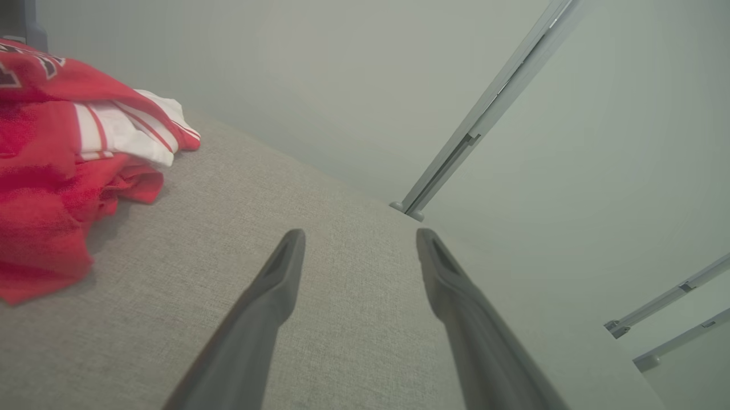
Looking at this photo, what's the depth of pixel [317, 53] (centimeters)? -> 59.3 centimeters
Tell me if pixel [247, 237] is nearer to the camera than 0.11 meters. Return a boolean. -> False
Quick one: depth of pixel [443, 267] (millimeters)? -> 83 millimeters
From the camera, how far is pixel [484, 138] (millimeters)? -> 698 millimeters
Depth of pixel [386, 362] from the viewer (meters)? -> 0.228 meters
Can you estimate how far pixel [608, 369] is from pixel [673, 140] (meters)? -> 0.629 meters
